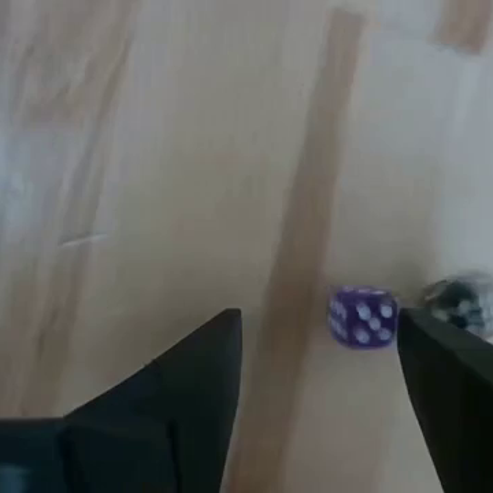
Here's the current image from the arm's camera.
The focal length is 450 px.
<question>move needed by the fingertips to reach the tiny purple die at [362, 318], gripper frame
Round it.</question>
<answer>Right 0.01m, up 0.00m, forward 0.00m.</answer>
